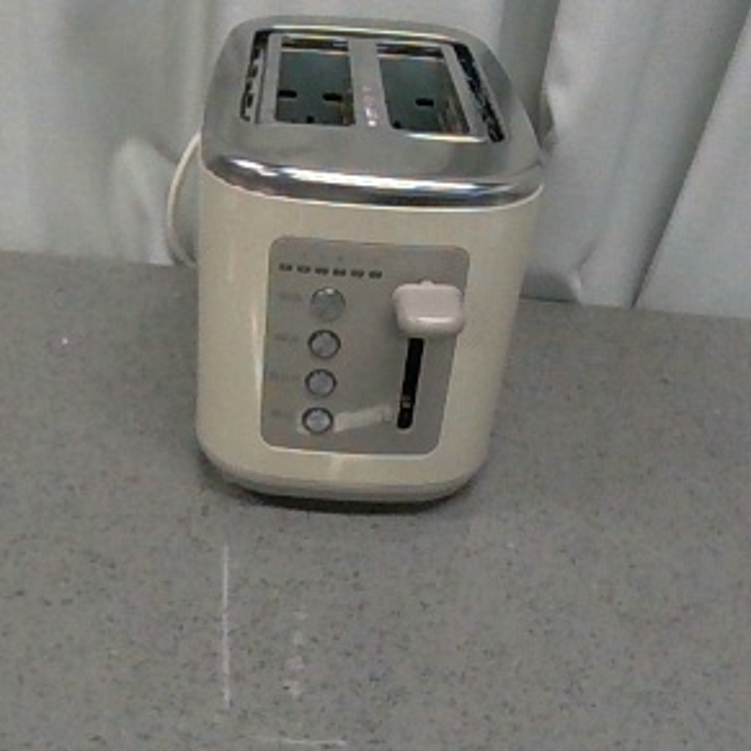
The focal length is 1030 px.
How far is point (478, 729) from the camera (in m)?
0.411
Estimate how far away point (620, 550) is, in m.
0.508
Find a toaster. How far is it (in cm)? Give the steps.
Pixel: (370, 145)
Edges: (199, 256), (524, 264)
Apparent span = √((524 - 199)² + (264 - 256)²) = 325 px
True span ≈ 14.1 cm
Depth = focal length × true span / apparent span = 1030 × 14.1 / 325 = 44.7 cm
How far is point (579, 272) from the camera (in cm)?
70.4
